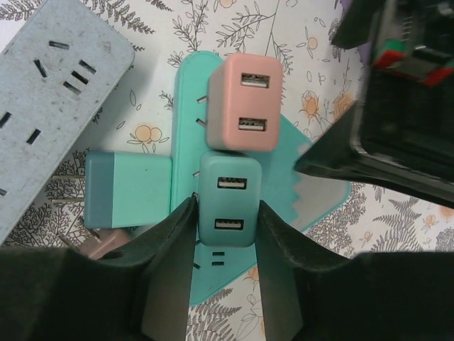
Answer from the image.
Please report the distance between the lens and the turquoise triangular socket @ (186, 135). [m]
About 0.153 m from the camera.
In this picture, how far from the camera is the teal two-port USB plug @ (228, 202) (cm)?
The depth is 12.4 cm.
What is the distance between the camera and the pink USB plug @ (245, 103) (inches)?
That's 4.6 in.
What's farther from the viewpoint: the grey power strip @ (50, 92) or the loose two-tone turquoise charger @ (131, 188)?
The loose two-tone turquoise charger.
